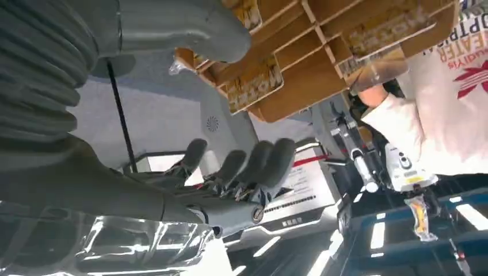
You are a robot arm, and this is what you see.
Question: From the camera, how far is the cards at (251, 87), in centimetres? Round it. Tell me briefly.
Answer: The cards at (251, 87) lies at roughly 22 cm from the camera.

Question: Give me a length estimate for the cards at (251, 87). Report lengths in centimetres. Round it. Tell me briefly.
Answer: The physical length of the cards at (251, 87) comes to roughly 5 cm.

